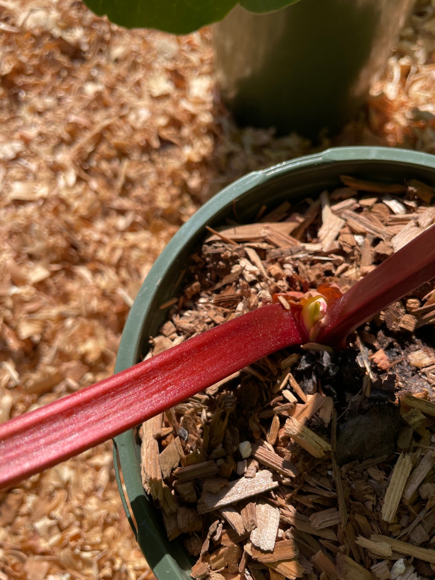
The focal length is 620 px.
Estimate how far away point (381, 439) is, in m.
0.246
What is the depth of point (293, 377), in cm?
26.0
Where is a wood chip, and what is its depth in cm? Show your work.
Position in the image: (152, 458)
Endpoints: (150, 419), (154, 499)
Apparent size = √((154 − 150)² + (499 − 419)²) = 80 px
Real size ≈ 3.3 cm
Distance from the camera = focal length × real size ÷ apparent size = 620 × 3.3 ÷ 80 = 25.6 cm
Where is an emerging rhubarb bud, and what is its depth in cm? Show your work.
Position in the image: (311, 306)
Endpoints: (294, 315), (341, 291)
Apparent size = √((341 − 294)² + (315 − 291)²) = 53 px
Real size ≈ 2.2 cm
Distance from the camera = focal length × real size ÷ apparent size = 620 × 2.2 ÷ 53 = 25.7 cm
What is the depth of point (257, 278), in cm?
28.3
